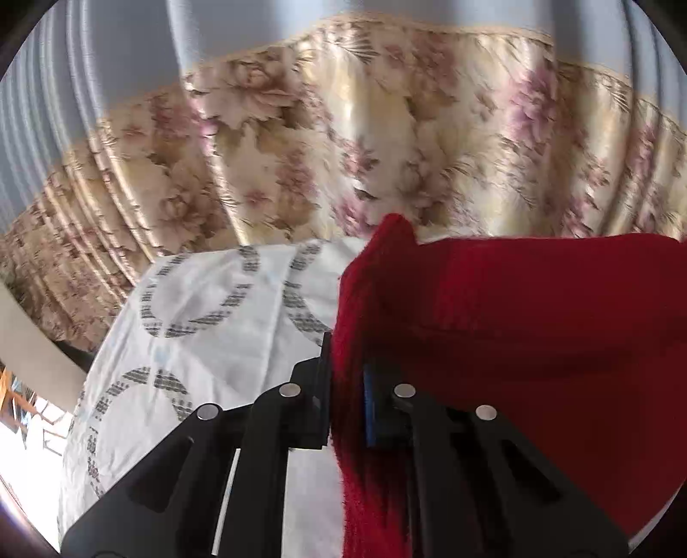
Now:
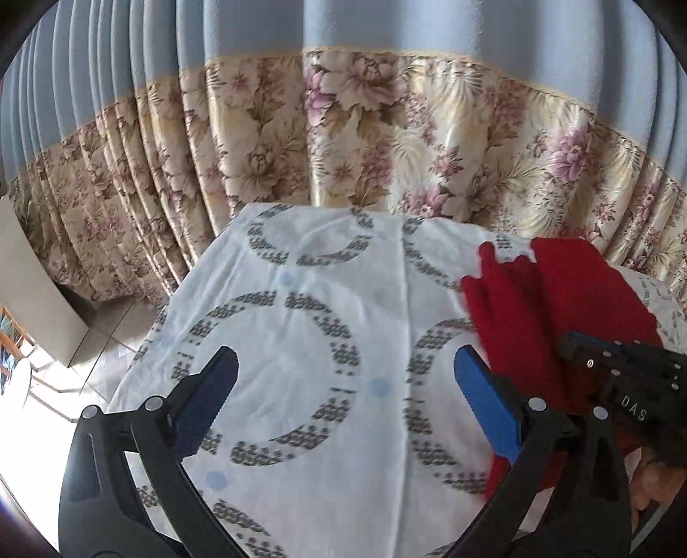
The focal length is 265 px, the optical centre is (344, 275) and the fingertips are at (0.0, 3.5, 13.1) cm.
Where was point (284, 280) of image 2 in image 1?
[155, 356]
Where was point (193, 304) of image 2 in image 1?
[99, 380]
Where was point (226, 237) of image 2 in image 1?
[129, 303]
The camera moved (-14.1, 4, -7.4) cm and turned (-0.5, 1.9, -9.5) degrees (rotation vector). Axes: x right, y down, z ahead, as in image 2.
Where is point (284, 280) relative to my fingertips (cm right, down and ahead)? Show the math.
Same point in image 1: (155, 356)
Lens distortion: too large to triangulate
Estimated depth ≈ 27.4 cm
Right of the camera ≈ -6.4 cm
Down from the camera ≈ 0.6 cm
From the fingertips = (right, down, depth) − fingertips = (-6.4, 0.6, 27.4) − (0.0, 3.5, 13.1) = (-6.4, -2.9, 14.3) cm
Between the fingers? no
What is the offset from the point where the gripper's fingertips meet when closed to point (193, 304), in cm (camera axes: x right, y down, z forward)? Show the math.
Same point in image 1: (99, 380)
Lens distortion: too large to triangulate
Estimated depth ≈ 25.0 cm
Right of the camera ≈ -16.2 cm
Down from the camera ≈ 3.2 cm
From the fingertips = (right, down, depth) − fingertips = (-16.2, 3.2, 25.0) − (0.0, 3.5, 13.1) = (-16.2, -0.3, 11.9) cm
Between the fingers? no
